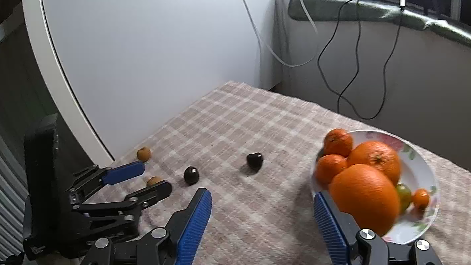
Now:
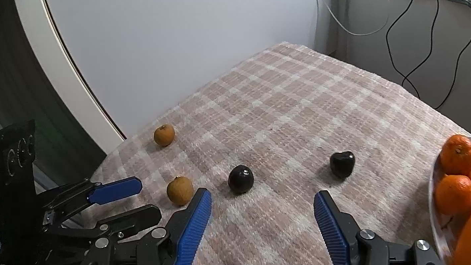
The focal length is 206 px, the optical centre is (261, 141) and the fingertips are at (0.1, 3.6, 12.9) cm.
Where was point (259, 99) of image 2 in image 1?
[206, 126]
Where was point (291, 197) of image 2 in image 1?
[222, 184]
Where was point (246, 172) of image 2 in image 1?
[194, 170]
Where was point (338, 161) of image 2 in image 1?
[250, 158]
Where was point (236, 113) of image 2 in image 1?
[191, 137]
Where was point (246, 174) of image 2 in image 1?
[194, 171]
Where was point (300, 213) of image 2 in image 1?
[228, 192]
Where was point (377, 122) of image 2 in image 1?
[287, 132]
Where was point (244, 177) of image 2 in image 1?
[192, 173]
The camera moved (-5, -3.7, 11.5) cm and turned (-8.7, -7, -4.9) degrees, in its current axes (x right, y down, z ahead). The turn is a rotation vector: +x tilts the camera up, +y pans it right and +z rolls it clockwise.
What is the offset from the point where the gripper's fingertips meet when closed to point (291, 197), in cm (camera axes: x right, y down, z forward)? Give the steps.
In image 1: (222, 184)
Lens distortion: small
Corrected for the turn = (222, 184) rotated by (8.7, 7, 4.9) degrees = (246, 149)
Shift in y = 149 − 197 = -48 px
Pixels from centre = 149 − 141 = 8 px
Depth = (focal length × move down − pixels from centre × move ahead) ÷ shift = (206 × (-3.7) − 8 × 11.5) ÷ (-48) = (-762.2 − 92) ÷ (-48) = -854.2 ÷ (-48) = 17.8 cm
Right of the camera ≈ 2.7 cm
Down from the camera ≈ 5.0 cm
Offset = (right, down, depth) − fingertips = (2.7, 5.0, 17.8) − (0.1, 3.6, 12.9) = (2.6, 1.4, 4.9) cm
Between the fingers? no
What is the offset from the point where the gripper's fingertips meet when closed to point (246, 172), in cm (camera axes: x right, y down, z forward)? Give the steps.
In image 1: (194, 170)
Lens distortion: small
Corrected for the turn = (194, 170) rotated by (8.7, 7, 4.9) degrees = (220, 134)
Shift in y = 134 − 172 = -38 px
Pixels from centre = 134 − 141 = -7 px
Depth = (focal length × move down − pixels from centre × move ahead) ÷ shift = (206 × (-3.7) − (-7) × 11.5) ÷ (-38) = (-762.2 − (-80.5)) ÷ (-38) = -681.7 ÷ (-38) = 17.9 cm
Right of the camera = (x − centre x) × depth ÷ focal length = (246 − 261) × 17.9 ÷ 206 = -1.3 cm
Down from the camera = (y − centre y) × depth ÷ focal length = (172 − 141) × 17.9 ÷ 206 = 2.7 cm
Offset = (right, down, depth) − fingertips = (-1.3, 2.7, 17.9) − (0.1, 3.6, 12.9) = (-1.4, -0.9, 5.0) cm
Between the fingers? no
